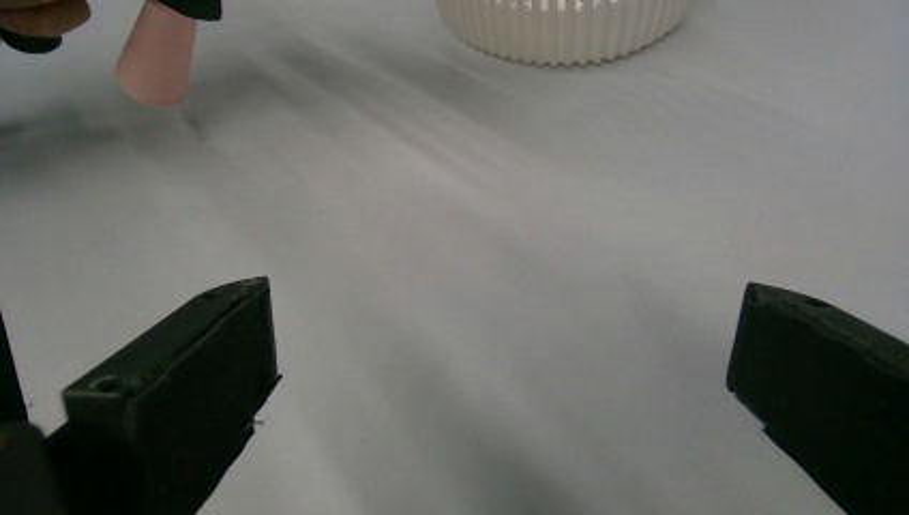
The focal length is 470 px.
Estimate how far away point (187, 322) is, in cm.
6.8
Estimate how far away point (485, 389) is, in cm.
15.1
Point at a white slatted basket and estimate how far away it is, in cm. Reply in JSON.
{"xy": [528, 31], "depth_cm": 22.7}
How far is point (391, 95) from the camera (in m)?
0.255
